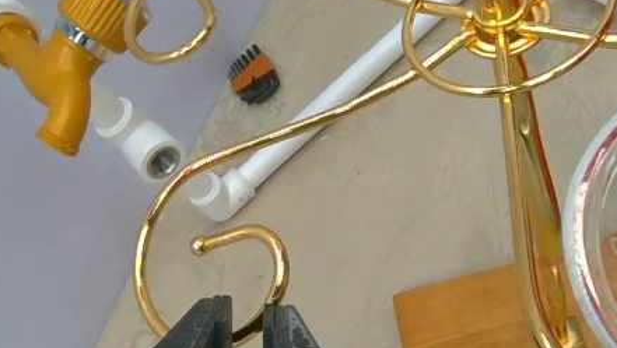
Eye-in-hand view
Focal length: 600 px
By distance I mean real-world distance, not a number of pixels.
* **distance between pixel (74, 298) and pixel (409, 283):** 11.9 inches
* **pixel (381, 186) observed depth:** 20.9 inches
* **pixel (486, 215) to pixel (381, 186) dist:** 3.7 inches
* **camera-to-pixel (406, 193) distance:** 20.5 inches
